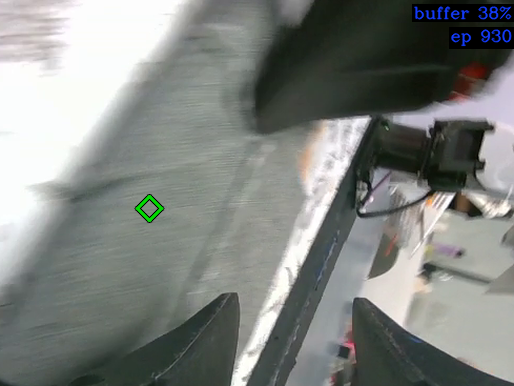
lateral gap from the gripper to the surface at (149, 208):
Left 4.5 cm
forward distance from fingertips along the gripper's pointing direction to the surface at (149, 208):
1.0 cm
